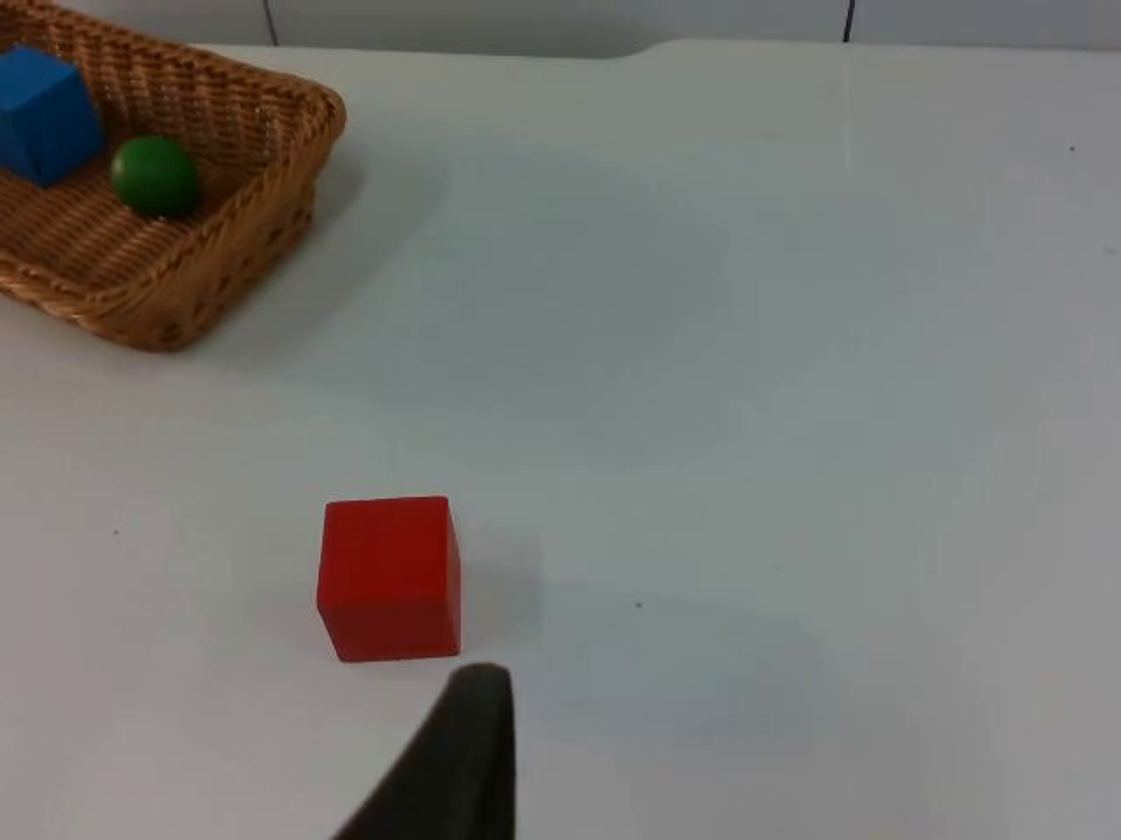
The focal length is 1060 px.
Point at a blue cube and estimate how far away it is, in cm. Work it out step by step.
Position in the image: (48, 118)
Edge pixels: (52, 56), (52, 182)
Apparent size = 182 − 56 = 126 px
True size ≈ 6.9 cm
Depth = focal length × true size / apparent size = 1060 × 6.9 / 126 = 58.0 cm
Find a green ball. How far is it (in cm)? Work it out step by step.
Position in the image: (153, 175)
Edge pixels: (155, 135), (155, 214)
Apparent size = 214 − 135 = 79 px
True size ≈ 4.2 cm
Depth = focal length × true size / apparent size = 1060 × 4.2 / 79 = 56.4 cm
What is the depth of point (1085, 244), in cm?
59.1
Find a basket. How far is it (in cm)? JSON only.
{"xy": [146, 284], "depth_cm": 49.4}
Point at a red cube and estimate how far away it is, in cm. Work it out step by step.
Position in the image: (387, 599)
Edge pixels: (384, 501), (392, 658)
Apparent size = √((392 − 384)² + (658 − 501)²) = 157 px
True size ≈ 6.4 cm
Depth = focal length × true size / apparent size = 1060 × 6.4 / 157 = 43.2 cm
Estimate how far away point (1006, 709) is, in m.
0.42
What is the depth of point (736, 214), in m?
0.62
